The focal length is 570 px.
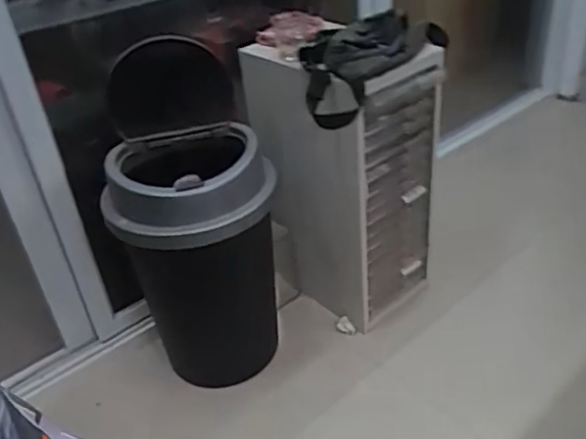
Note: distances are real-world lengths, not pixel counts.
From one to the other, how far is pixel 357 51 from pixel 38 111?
638mm

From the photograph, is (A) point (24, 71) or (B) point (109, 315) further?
(B) point (109, 315)

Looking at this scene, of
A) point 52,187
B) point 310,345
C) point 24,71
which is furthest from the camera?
point 310,345

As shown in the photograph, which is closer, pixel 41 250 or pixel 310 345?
pixel 41 250

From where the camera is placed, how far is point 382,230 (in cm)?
144.3

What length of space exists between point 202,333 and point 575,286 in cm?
113.9

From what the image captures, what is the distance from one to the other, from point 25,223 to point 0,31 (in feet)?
1.279

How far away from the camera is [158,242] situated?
3.640 ft

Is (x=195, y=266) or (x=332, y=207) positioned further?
(x=332, y=207)

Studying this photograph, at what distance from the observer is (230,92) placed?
120.2cm

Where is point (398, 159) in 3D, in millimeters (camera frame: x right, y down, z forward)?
(250, -143, 1355)

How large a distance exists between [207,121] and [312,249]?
0.461 metres

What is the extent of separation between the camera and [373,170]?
4.141 feet

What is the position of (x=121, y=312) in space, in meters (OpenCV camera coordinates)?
(-0.439, 0.236, 1.458)

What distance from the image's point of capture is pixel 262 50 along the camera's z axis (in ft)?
4.343

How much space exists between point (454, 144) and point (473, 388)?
50.29 inches

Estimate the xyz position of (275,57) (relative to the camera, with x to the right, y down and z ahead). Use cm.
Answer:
(-3.9, -36.6, 129.2)

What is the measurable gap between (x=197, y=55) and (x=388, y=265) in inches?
28.19

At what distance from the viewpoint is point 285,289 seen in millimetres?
1681

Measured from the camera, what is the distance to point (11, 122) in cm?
108.4

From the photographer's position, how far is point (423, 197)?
4.820 ft

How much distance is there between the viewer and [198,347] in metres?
1.309

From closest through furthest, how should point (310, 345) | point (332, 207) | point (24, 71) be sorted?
1. point (24, 71)
2. point (332, 207)
3. point (310, 345)
